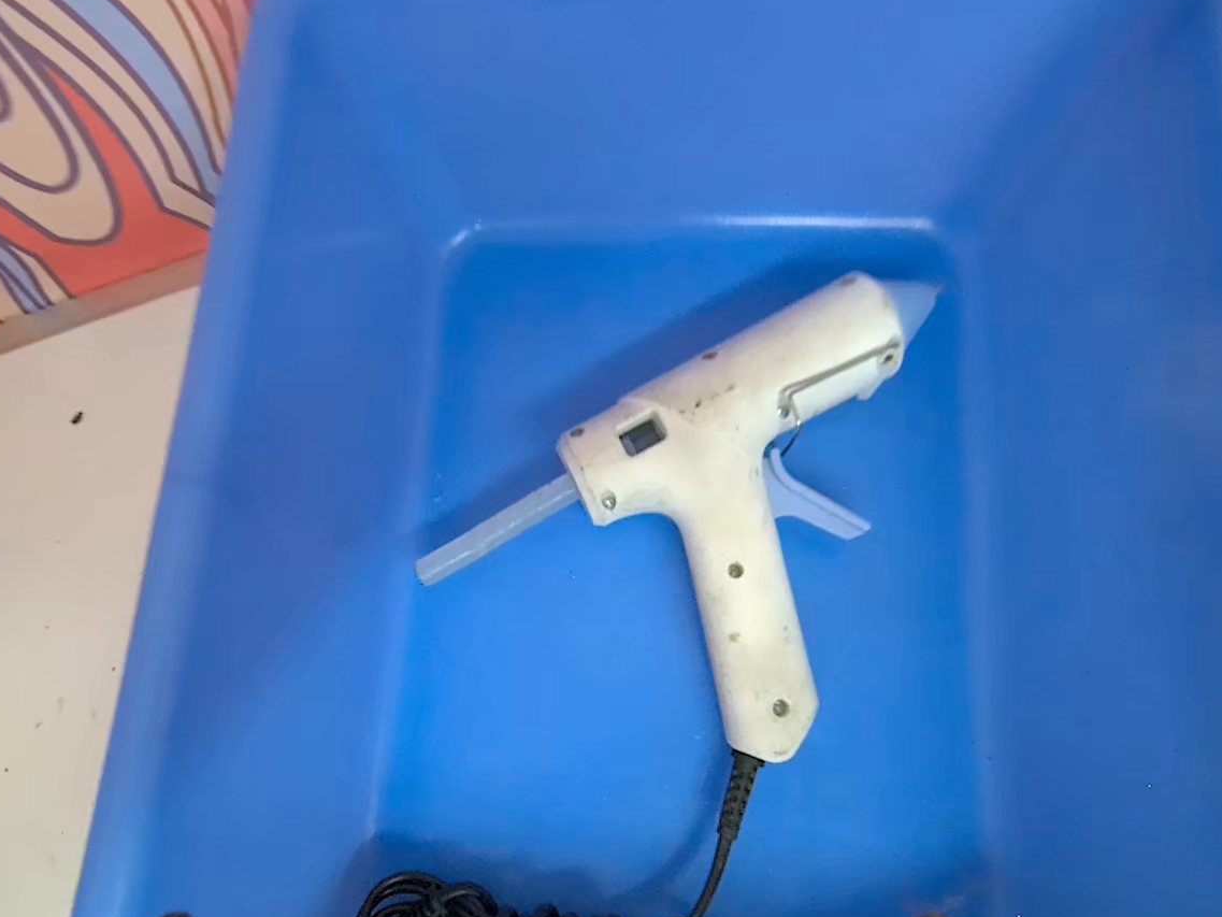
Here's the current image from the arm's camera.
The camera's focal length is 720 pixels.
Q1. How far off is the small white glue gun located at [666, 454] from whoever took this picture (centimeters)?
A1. 28.3 centimeters

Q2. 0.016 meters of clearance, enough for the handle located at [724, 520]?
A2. no

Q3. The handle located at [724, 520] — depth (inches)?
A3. 11.0 inches

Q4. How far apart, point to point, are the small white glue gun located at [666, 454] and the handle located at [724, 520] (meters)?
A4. 0.033 meters

